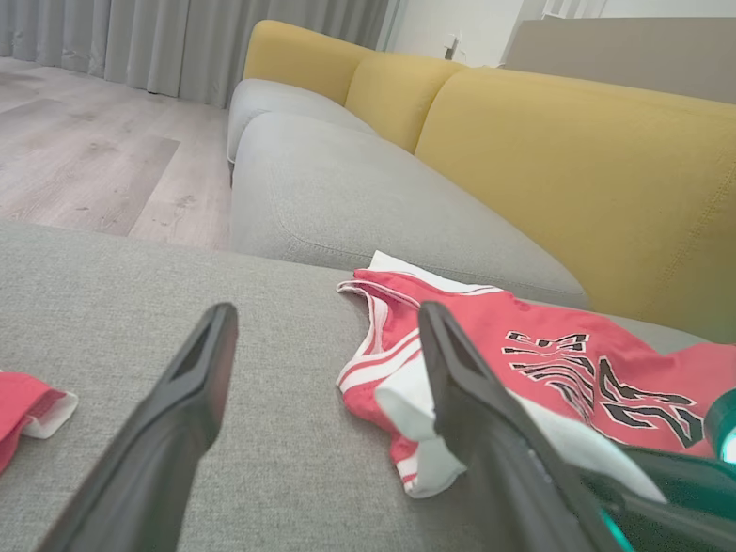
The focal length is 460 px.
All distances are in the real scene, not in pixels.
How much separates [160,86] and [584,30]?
2801 mm

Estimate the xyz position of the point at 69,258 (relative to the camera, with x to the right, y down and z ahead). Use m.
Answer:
(-0.219, -0.013, 0.316)

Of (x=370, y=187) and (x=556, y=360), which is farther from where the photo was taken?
(x=370, y=187)

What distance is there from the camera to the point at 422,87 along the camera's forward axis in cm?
169.3

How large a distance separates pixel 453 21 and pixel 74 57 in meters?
2.54

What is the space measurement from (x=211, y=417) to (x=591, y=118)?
104.9 centimetres

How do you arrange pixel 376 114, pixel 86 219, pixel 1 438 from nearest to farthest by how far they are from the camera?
pixel 1 438, pixel 86 219, pixel 376 114

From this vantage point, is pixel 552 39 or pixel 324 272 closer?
pixel 324 272

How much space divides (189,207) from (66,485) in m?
1.39

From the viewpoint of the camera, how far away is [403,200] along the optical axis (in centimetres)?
80.8

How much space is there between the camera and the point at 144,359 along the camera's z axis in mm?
239

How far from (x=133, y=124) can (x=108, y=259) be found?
221.4 cm

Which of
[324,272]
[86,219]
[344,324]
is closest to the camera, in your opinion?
[344,324]

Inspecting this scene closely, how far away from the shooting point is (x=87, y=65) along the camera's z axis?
118.21 inches

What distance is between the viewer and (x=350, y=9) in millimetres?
3301

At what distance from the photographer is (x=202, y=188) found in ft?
5.35

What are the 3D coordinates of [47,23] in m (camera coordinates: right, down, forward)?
(-2.130, -1.695, 2.820)

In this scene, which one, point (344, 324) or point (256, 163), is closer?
point (344, 324)

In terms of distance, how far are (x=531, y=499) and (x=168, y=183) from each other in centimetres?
172.2

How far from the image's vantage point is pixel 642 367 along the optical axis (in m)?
0.41

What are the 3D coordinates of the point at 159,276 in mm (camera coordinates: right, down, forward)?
(-153, 1, 325)

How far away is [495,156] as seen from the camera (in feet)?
3.97

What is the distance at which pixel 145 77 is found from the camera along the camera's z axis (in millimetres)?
3109
